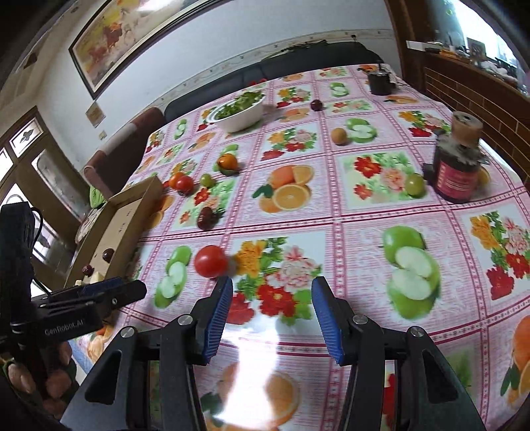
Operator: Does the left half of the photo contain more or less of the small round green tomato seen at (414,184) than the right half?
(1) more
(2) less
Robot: (2) less
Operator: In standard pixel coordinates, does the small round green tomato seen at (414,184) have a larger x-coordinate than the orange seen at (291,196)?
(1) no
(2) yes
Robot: (2) yes
